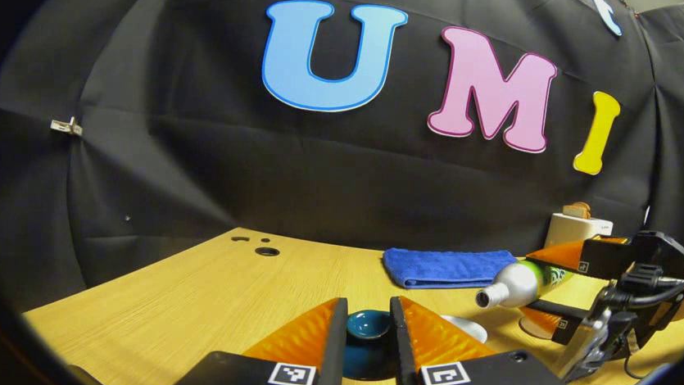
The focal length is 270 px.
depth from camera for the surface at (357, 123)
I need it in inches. 23.7 in
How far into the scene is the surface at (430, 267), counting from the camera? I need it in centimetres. 52.4 cm
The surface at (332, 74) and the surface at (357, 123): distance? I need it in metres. 0.148 m
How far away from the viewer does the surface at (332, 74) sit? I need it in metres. 0.562 m
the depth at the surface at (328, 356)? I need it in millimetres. 80 mm
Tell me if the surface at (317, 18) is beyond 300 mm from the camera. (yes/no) yes
